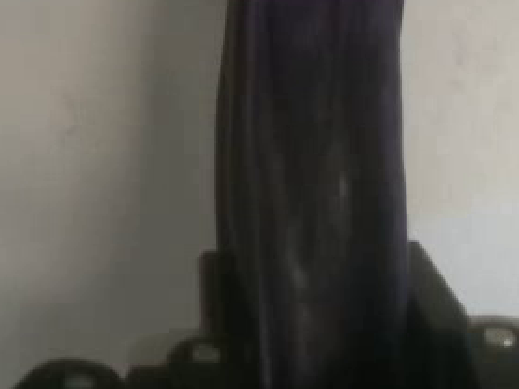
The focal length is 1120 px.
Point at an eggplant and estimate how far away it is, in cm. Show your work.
Position in the image: (309, 105)
Edges: (222, 81), (399, 81)
Size in pixels = 399 - 222 = 177 px
True size ~ 2.6 cm
Distance = focal length * true size / size in pixels = 1120 * 2.6 / 177 = 16.5 cm
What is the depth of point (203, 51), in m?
0.242
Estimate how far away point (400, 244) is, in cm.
16.0
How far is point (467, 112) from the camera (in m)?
0.238
